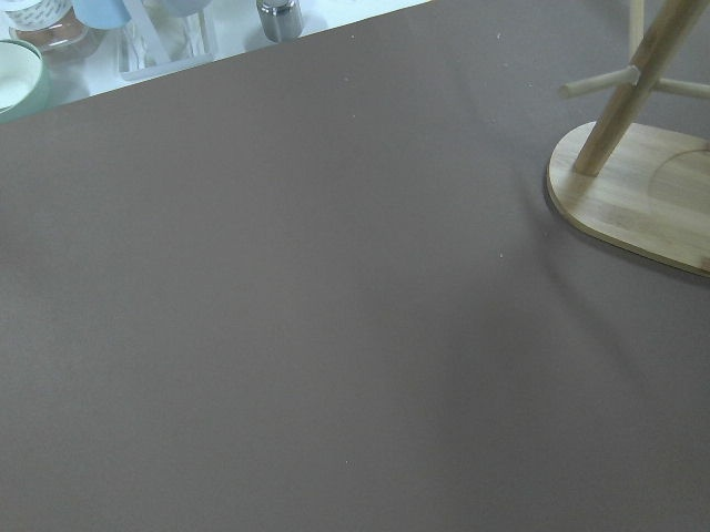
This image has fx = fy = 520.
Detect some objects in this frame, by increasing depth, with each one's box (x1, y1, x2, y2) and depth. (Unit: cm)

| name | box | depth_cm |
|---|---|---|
| wooden mug rack | [547, 0, 710, 276] | 47.7 |
| light green bowl | [0, 40, 50, 123] | 73.4 |
| clear plastic tray | [9, 9, 89, 52] | 75.9 |

